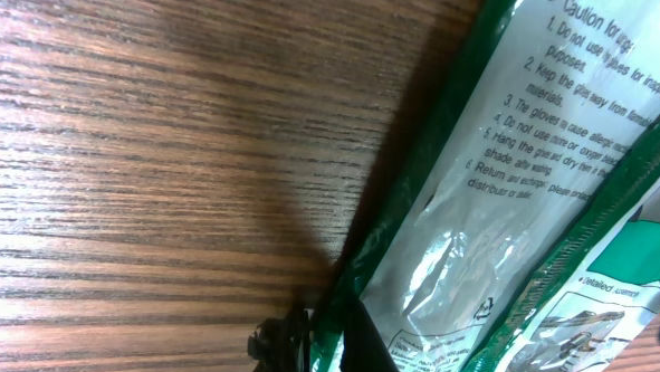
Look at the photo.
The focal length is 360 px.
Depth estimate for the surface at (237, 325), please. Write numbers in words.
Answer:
nine centimetres
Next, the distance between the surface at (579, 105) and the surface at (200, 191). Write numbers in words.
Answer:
eight centimetres
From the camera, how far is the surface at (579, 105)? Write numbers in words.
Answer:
seven centimetres
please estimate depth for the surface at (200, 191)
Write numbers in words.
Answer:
seven centimetres
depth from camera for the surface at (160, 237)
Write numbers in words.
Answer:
seven centimetres
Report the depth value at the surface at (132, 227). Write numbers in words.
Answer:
seven centimetres
